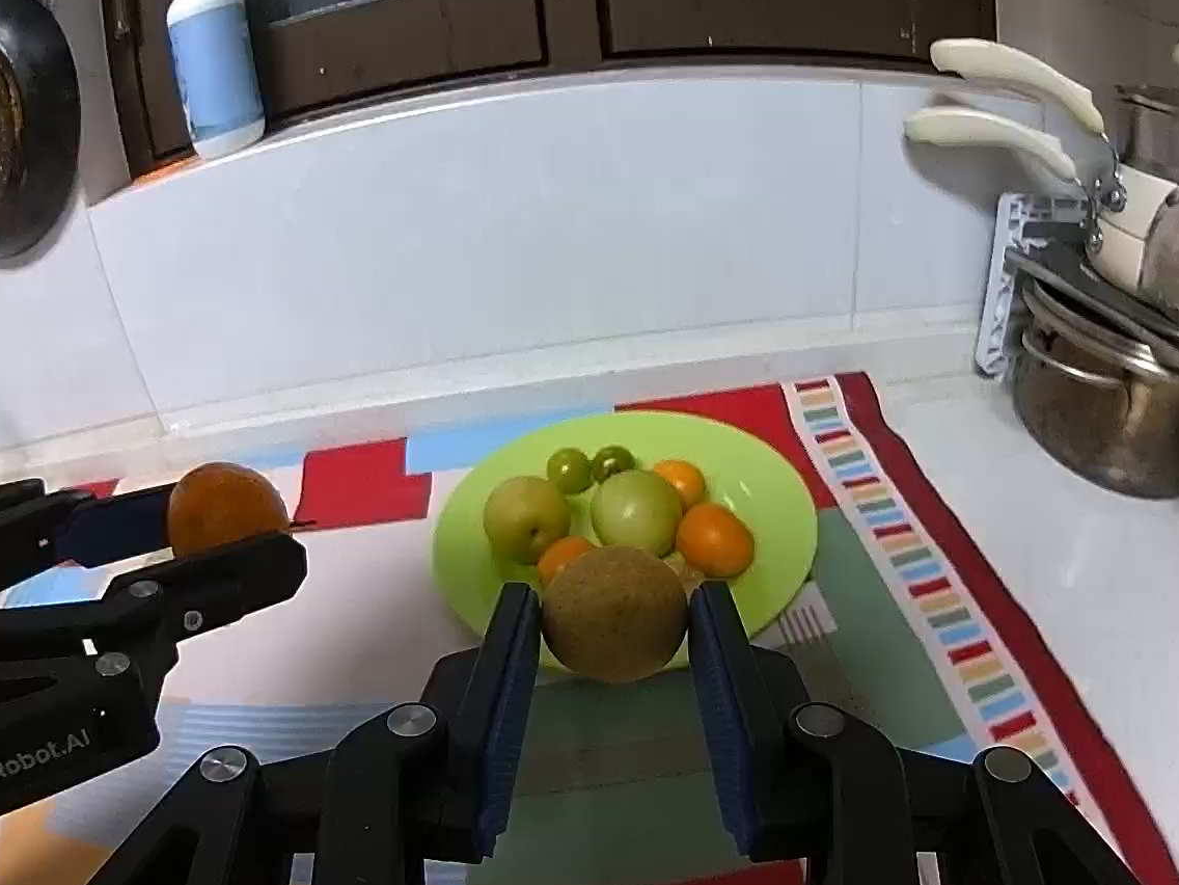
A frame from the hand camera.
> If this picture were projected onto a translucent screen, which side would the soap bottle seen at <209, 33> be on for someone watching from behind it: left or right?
right
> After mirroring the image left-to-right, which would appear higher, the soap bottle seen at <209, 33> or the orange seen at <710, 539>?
the soap bottle
